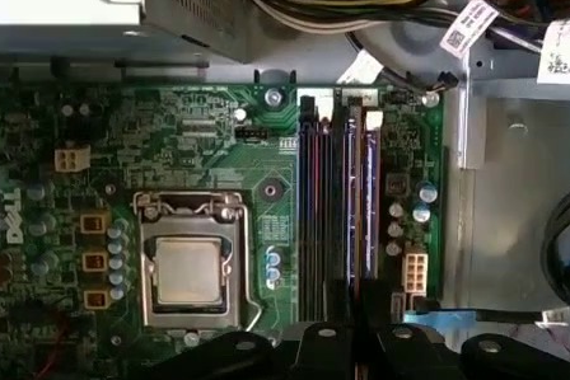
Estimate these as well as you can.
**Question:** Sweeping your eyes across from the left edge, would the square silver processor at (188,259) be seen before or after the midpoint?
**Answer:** before

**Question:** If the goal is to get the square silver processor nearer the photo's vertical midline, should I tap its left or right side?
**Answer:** left

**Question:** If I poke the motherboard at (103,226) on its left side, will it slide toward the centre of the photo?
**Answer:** yes

